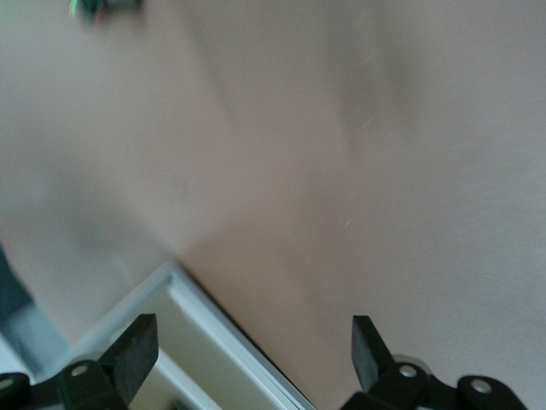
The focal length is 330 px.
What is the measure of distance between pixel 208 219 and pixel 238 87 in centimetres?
14.2

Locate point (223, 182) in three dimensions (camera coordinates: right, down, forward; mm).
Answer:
(-49, -25, 313)

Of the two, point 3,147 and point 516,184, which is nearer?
point 516,184

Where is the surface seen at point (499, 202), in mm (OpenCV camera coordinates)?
(149, -4, 218)

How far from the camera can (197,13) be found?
24.8 cm

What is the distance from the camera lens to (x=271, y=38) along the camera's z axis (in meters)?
0.23

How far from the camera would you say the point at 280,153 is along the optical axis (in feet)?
0.90

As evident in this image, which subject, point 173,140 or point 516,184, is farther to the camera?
point 173,140

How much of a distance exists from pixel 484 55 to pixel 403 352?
0.26 meters

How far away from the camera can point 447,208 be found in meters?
0.23

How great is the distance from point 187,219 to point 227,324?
0.14m

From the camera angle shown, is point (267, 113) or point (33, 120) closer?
point (267, 113)

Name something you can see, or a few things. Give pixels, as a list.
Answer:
- cabinet (182, 338)

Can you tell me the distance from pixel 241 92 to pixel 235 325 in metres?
0.28

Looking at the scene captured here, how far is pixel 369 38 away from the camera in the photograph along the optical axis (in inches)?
8.15

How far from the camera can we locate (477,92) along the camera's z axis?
196mm

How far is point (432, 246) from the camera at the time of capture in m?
0.25

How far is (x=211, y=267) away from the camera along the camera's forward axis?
38.0cm
